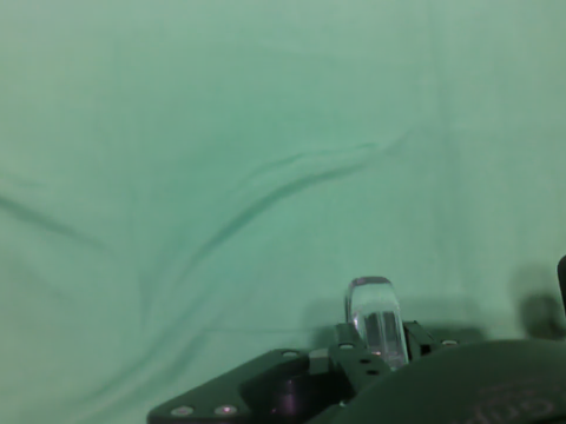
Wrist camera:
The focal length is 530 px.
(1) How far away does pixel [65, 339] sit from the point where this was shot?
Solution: From the viewpoint of this photo, pixel [65, 339] is 29.6cm away.
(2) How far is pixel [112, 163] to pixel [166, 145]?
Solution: Between pixel [112, 163] and pixel [166, 145], the distance is 3.2cm.
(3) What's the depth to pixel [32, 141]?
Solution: Pixel [32, 141] is at a depth of 30.5cm.
